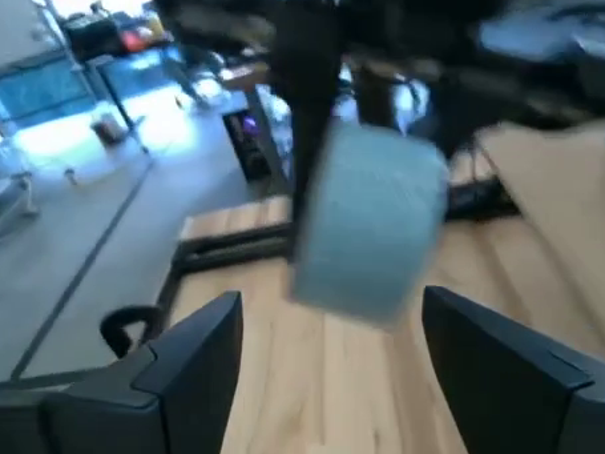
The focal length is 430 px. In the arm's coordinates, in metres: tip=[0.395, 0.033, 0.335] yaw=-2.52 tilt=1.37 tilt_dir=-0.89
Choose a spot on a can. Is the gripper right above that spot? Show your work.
Can: pixel (367, 221)
Spot straight below the gripper: below the image
Error right in the image ≈ 0.014 m
Error up in the image ≈ 0.017 m
Image right, in the arm's axes = (cos(yaw), sin(yaw)) = (cos(-2.52), sin(-2.52)) = (-0.813, -0.582)
Image up, in the arm's axes = (-sin(yaw), cos(yaw)) = (0.582, -0.813)
Move = error right × image right + error up × image up = 0.014 × (-0.813, -0.582) + 0.017 × (0.582, -0.813) = (-0.001, -0.022) m
Target = tip + move = (0.395, 0.033) + (-0.001, -0.022) = (0.394, 0.011) m
Length of the move = √((-0.001)² + (-0.022)²) = 0.022 m
Lined up (within 0.02 m)? 0.022 ≥ 0.02, so no
